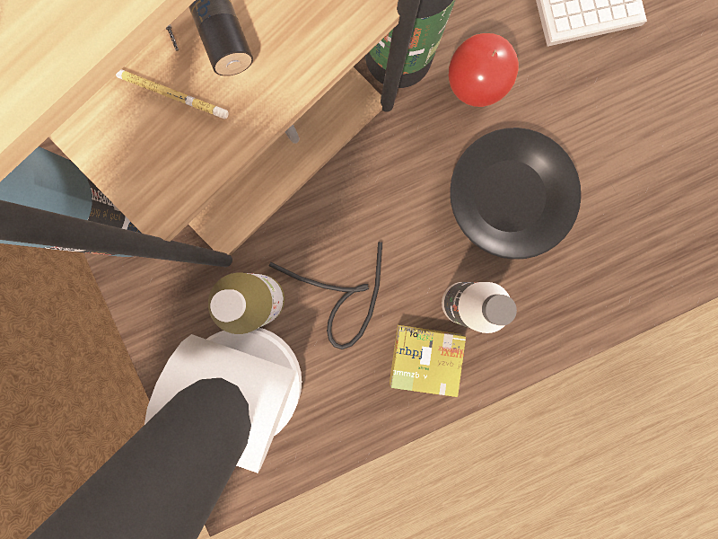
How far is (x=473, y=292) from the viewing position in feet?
1.540

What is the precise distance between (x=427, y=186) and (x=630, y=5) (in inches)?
13.70

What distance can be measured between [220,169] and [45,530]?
263 mm

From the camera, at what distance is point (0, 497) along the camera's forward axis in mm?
715

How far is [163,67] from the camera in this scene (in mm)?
372

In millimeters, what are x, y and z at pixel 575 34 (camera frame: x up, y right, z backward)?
(302, 279, -579)

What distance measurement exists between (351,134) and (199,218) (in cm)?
21.9

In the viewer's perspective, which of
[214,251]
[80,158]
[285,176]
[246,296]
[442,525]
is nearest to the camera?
[80,158]

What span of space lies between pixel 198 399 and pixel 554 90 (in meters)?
0.563

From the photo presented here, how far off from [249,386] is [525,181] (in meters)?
0.420

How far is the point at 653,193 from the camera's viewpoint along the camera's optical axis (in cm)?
58.9

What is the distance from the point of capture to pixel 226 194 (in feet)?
1.854

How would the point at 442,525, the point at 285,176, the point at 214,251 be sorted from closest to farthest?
1. the point at 214,251
2. the point at 285,176
3. the point at 442,525

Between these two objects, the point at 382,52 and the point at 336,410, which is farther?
the point at 336,410

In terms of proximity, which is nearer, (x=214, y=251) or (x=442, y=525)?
(x=214, y=251)

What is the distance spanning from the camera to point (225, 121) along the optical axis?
0.372 m

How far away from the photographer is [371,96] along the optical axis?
573mm

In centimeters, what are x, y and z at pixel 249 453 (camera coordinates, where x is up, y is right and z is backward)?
(-17.5, -10.5, -42.9)

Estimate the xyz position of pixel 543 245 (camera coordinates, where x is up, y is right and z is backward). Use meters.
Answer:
(0.030, 0.231, -0.564)

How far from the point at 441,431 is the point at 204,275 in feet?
3.191

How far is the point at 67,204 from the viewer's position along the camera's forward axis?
384 mm

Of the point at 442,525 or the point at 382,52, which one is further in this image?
the point at 442,525

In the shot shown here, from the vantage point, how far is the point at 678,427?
1324mm
